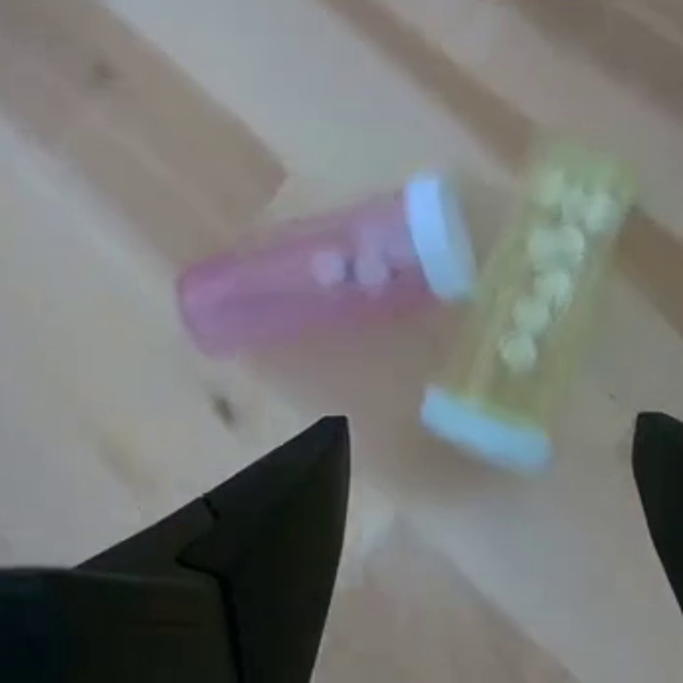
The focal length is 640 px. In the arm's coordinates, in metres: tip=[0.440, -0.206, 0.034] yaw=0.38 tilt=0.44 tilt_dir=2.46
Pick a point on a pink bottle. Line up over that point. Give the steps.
Pink bottle: pixel (317, 288)
Spot straight below the gripper: (500, 436)
Gap right in the picture ≈ -0.045 m
Gap up in the picture ≈ 0.032 m
Picture right, in the arm's axes = (cos(yaw), sin(yaw)) = (cos(0.38), sin(0.38)) = (0.929, 0.371)
Picture up, in the arm's axes = (-sin(yaw), cos(yaw)) = (-0.371, 0.929)
Move = gap right × picture right + gap up × picture up = -0.045 × (0.929, 0.371) + 0.032 × (-0.371, 0.929) = (-0.054, 0.013) m
Target = tip + move = (0.440, -0.206) + (-0.054, 0.013) = (0.386, -0.193) m
Distance to move = √((-0.054)² + 0.013²) = 0.056 m
Lined up before moving (within 0.02 m)? 0.056 ≥ 0.02, so no
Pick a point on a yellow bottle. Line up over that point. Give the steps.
Yellow bottle: pixel (535, 305)
Spot straight below the gripper: (500, 436)
Gap right in the picture ≈ 0.005 m
Gap up in the picture ≈ 0.027 m
Picture right, in the arm's axes = (cos(yaw), sin(yaw)) = (cos(0.38), sin(0.38)) = (0.929, 0.371)
Picture up, in the arm's axes = (-sin(yaw), cos(yaw)) = (-0.371, 0.929)
Move = gap right × picture right + gap up × picture up = 0.005 × (0.929, 0.371) + 0.027 × (-0.371, 0.929) = (-0.005, 0.027) m
Target = tip + move = (0.440, -0.206) + (-0.005, 0.027) = (0.435, -0.179) m
Distance to move = √((-0.005)² + 0.027²) = 0.027 m
Lined up before moving (within 0.02 m)? 0.027 ≥ 0.02, so no
